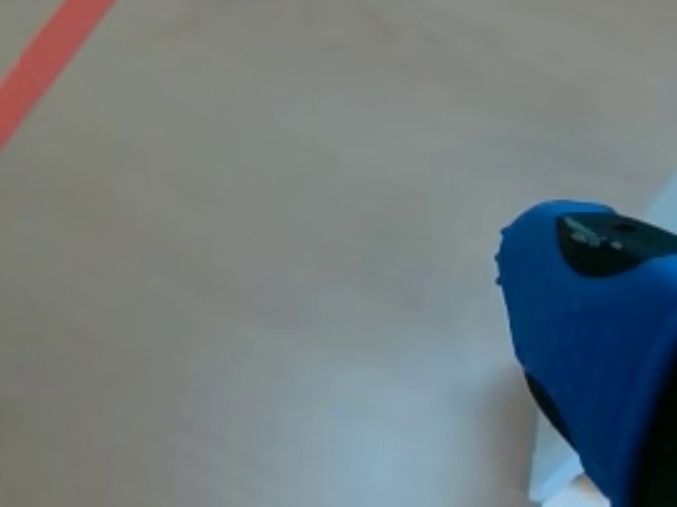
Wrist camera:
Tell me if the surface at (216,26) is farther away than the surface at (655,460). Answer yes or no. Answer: Yes
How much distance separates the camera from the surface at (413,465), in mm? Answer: Approx. 341 millimetres
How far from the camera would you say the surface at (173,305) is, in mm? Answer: Approx. 357 millimetres
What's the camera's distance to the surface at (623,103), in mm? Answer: Approx. 440 millimetres
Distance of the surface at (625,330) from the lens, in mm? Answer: Approx. 99 millimetres
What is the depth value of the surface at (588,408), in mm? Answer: Approx. 106 millimetres
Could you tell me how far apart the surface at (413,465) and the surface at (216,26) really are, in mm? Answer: Approx. 209 millimetres
